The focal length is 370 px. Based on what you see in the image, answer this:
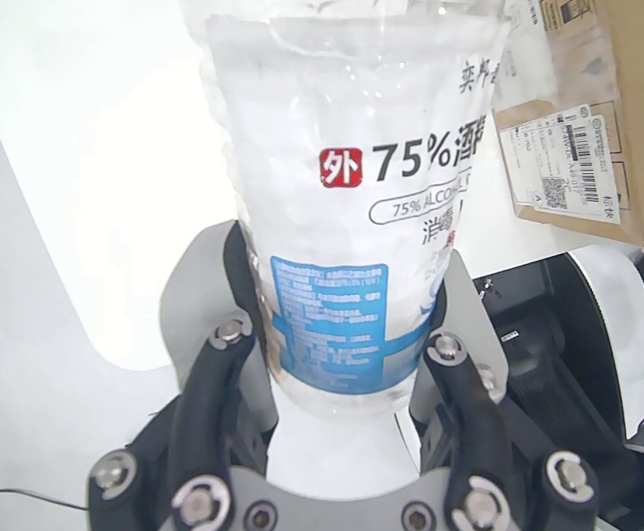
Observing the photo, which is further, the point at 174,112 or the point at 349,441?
the point at 349,441

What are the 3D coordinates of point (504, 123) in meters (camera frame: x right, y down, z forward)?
(0.173, -0.135, 0.336)

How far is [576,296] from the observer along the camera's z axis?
74.4 cm

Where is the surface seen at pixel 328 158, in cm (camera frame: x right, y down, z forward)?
(0.1, -2.0, 6.8)

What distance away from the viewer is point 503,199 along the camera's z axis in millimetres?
376

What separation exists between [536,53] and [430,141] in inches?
10.63

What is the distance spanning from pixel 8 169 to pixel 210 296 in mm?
1132

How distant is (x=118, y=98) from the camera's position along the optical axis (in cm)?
33.9

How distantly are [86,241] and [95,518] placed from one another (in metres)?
0.36

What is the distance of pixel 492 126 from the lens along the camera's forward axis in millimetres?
358

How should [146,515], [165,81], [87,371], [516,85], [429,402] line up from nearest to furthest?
1. [146,515]
2. [429,402]
3. [516,85]
4. [165,81]
5. [87,371]

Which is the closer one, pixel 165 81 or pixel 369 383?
pixel 369 383

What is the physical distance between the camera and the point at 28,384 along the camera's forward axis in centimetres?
105.4

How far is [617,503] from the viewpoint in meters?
0.61

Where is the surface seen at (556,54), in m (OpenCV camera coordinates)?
(0.161, -0.145, 0.236)

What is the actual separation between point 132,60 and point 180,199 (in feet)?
0.43

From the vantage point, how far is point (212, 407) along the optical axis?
3.04 inches

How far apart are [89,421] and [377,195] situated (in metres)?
1.31

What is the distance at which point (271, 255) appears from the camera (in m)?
0.09

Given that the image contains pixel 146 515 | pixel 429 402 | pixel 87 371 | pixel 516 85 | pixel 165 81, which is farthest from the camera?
pixel 87 371

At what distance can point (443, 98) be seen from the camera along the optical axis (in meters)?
0.06
